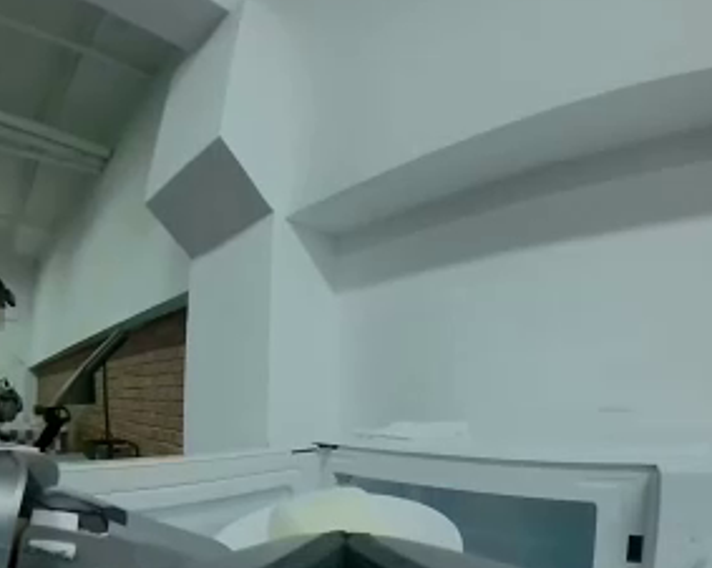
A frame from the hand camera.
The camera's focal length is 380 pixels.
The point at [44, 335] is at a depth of 3.5 metres.
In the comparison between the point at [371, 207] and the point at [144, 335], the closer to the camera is the point at [371, 207].
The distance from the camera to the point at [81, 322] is 2.2 metres.
